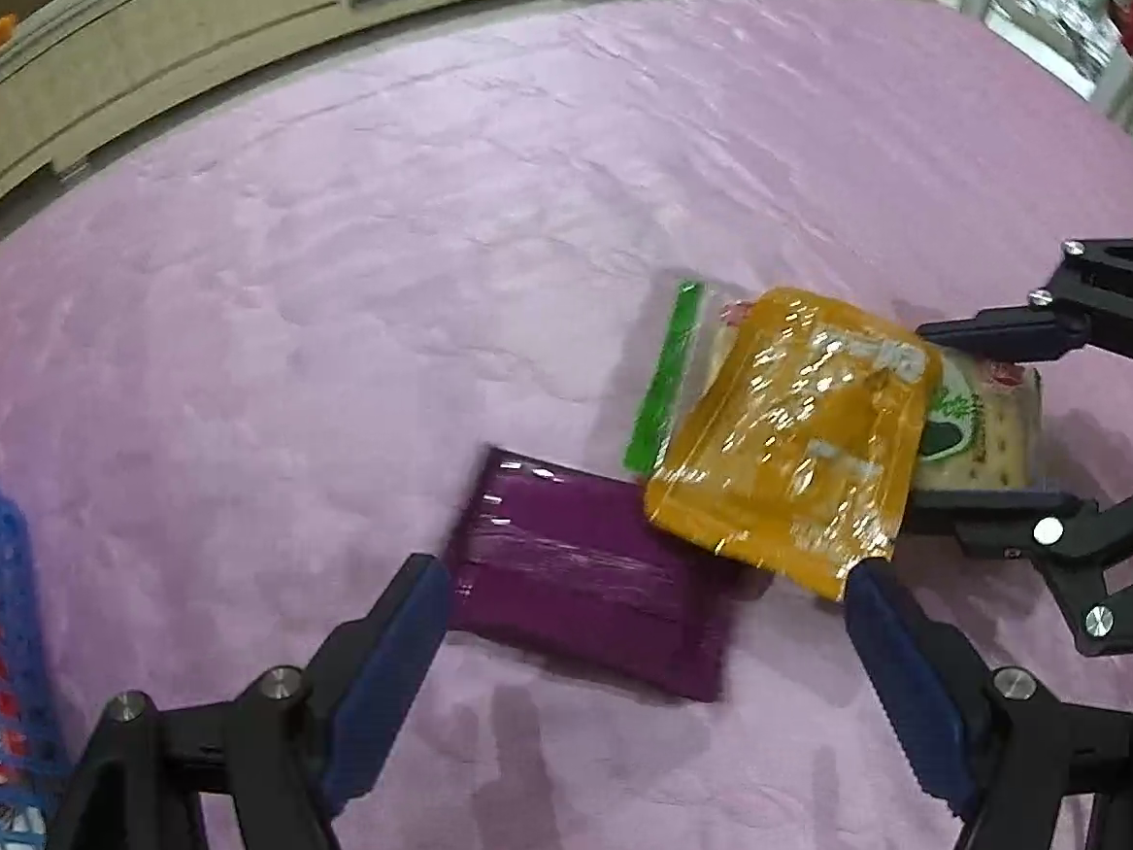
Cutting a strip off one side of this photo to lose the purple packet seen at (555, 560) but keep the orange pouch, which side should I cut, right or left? Left
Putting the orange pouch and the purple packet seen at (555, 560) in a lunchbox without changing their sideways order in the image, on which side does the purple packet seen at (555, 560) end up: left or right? Left
